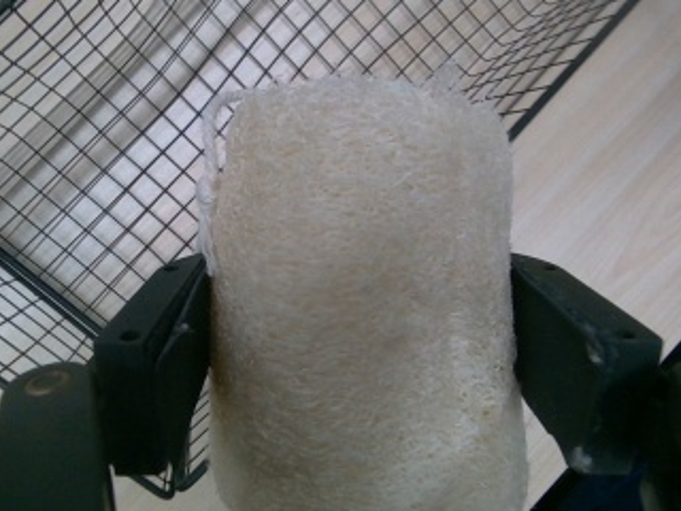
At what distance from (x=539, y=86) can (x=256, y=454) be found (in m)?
0.26

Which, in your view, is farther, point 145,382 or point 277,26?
point 277,26

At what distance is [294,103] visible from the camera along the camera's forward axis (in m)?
0.08

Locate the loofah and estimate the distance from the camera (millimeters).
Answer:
[360, 309], 77 millimeters

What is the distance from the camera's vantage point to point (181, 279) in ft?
0.27

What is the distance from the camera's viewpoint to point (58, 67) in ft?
0.64

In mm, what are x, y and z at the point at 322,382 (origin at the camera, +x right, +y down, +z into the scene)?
(-3, 21, 77)

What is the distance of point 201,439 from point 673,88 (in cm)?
34.7

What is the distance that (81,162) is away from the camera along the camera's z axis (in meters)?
0.20

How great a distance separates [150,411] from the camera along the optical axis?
64 mm

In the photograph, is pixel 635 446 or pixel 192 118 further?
pixel 192 118

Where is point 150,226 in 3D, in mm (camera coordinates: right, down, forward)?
(-92, -14, 216)

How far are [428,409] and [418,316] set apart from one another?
0.052ft

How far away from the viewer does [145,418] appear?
0.07 metres

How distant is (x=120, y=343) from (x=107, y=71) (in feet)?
0.61

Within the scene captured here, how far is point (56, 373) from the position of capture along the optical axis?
6.3cm

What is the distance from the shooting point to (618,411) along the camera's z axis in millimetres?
68

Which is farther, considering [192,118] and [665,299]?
[665,299]
